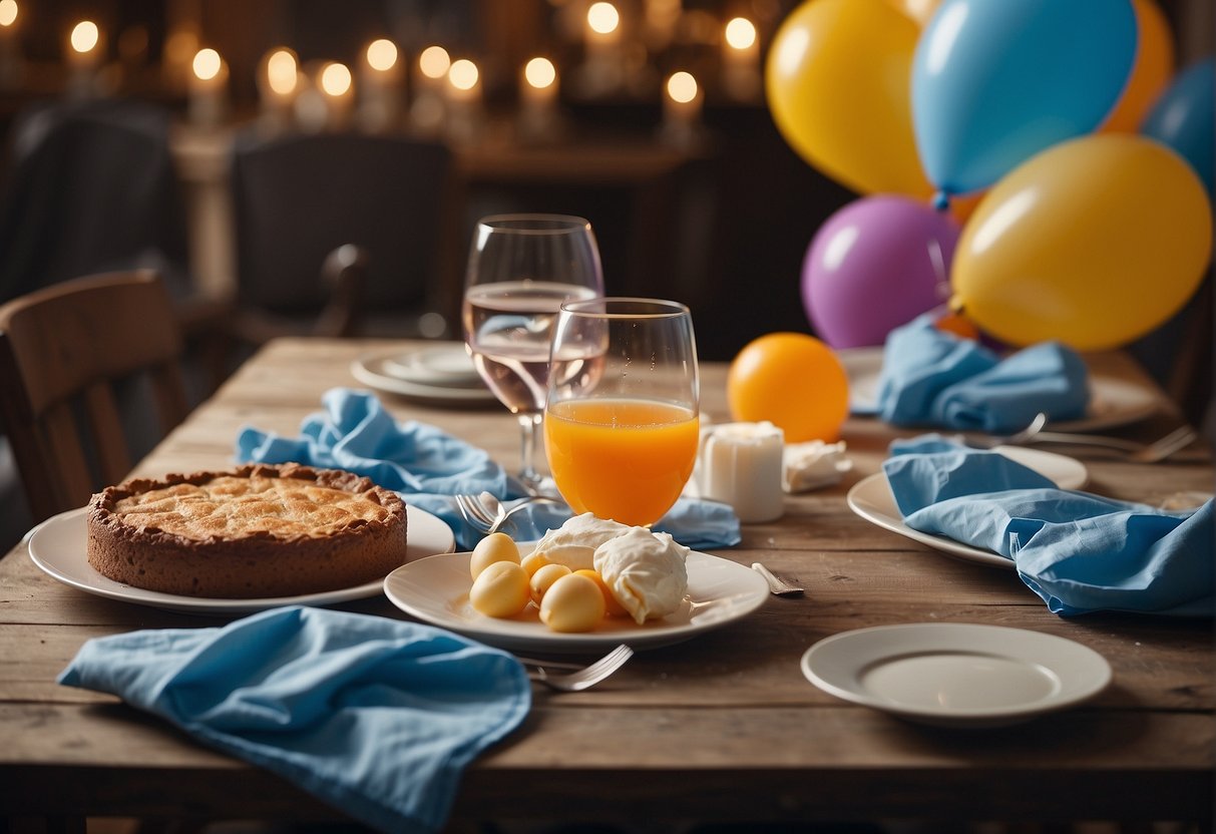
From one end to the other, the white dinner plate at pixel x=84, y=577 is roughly 27 cm.
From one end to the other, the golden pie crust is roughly 20 cm.
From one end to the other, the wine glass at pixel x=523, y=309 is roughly 21 cm.
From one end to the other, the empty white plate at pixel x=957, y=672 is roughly 18 cm.
